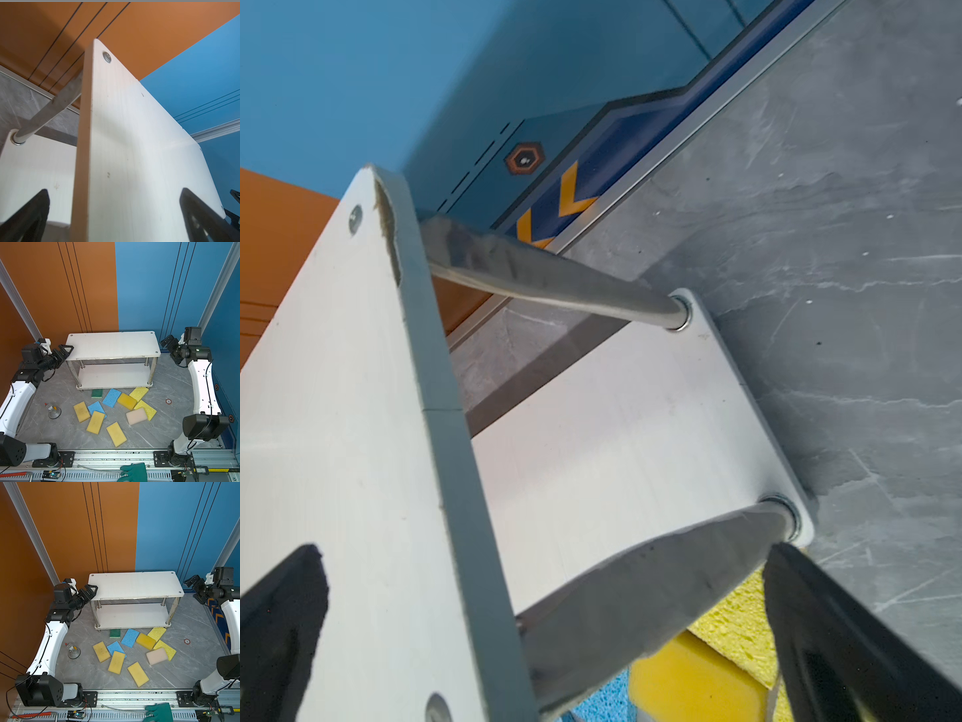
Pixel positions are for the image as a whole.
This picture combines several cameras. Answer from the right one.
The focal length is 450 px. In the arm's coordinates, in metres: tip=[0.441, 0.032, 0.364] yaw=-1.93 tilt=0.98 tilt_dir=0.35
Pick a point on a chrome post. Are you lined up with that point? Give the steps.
Chrome post: at (645, 588)
Going straight down, the gripper lands at: (857, 456)
Error right in the image ≈ -0.035 m
Error up in the image ≈ -0.034 m
Image right, in the arm's axes = (cos(yaw), sin(yaw)) = (cos(-1.93), sin(-1.93)) = (-0.352, -0.936)
Image up, in the arm's axes = (-sin(yaw), cos(yaw)) = (0.936, -0.352)
Move = error right * image right + error up * image up = -0.035 * (-0.352, -0.936) + (-0.034) * (0.936, -0.352) = (-0.020, 0.045) m
New position = tip + move = (0.441, 0.032) + (-0.020, 0.045) = (0.421, 0.077) m
Length of the move = sqrt((-0.020)^2 + 0.045^2) = 0.049 m
Lined up (within 0.02 m)? 0.049 >= 0.02, so no
